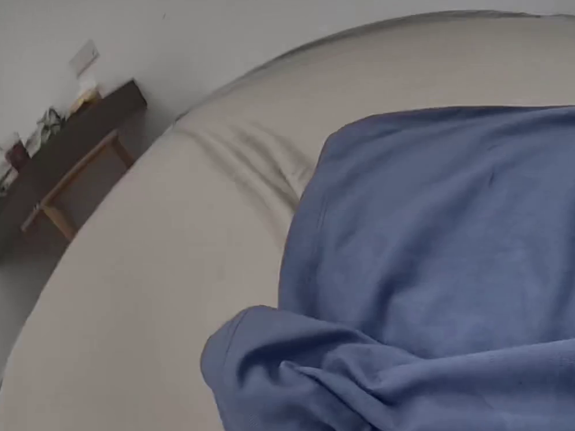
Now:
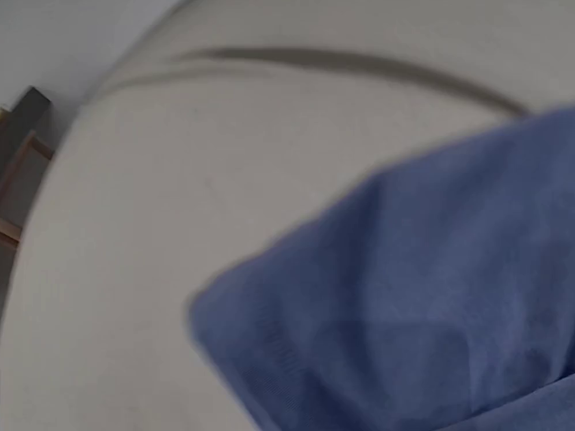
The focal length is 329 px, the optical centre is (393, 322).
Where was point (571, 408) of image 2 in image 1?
moved
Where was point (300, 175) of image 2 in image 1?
out of view
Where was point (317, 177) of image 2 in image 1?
out of view
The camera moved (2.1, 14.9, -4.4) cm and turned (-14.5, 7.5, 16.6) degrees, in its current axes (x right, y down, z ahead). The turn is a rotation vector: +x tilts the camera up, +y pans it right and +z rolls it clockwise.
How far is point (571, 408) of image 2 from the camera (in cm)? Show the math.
In image 1: it moved, so can't triangulate
Estimated depth ≈ 12.3 cm
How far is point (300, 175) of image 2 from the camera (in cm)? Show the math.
In image 1: out of view, so can't triangulate
Estimated depth ≈ 16.5 cm
